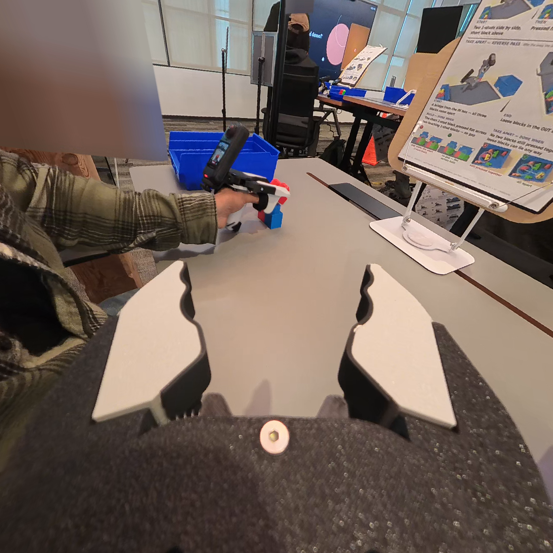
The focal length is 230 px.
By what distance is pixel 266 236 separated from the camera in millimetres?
541

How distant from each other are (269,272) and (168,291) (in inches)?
14.03

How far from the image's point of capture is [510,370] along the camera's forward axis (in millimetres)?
353

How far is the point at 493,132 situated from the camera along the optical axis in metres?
0.416

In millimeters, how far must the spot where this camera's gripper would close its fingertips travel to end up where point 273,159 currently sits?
645

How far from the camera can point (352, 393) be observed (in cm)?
7.2

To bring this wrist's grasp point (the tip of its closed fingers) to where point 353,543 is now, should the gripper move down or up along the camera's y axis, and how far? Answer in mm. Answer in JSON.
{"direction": "down", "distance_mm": 52}

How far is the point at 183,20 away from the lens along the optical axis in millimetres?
3714

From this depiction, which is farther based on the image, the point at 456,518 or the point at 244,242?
the point at 244,242

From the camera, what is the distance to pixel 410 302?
0.094 meters

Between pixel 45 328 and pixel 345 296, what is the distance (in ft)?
1.468

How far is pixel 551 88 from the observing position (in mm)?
358

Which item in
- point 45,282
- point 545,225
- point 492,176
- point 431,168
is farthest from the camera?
point 545,225

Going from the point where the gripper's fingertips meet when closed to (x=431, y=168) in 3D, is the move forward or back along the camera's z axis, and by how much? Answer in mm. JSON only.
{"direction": "forward", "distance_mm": 355}

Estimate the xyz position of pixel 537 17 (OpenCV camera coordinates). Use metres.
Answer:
(0.402, -0.398, 0.357)

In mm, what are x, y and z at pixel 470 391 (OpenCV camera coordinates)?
(52, 31, 63)

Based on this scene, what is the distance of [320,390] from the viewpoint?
29.8 centimetres

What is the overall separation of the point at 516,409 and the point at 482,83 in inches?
21.21

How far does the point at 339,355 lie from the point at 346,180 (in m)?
0.736

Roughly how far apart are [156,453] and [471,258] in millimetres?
723

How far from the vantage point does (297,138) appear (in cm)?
236.8

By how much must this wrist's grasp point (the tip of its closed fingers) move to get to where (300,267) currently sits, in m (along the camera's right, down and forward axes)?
(0.049, -0.010, 0.330)

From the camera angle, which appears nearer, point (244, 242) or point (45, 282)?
point (45, 282)

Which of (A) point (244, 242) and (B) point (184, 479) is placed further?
(A) point (244, 242)

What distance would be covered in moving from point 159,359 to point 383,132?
3.275 meters

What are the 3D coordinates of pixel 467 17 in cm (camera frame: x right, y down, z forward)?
(397.6, -539.0, 482.7)

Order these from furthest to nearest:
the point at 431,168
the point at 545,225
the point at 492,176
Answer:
the point at 545,225 > the point at 431,168 > the point at 492,176
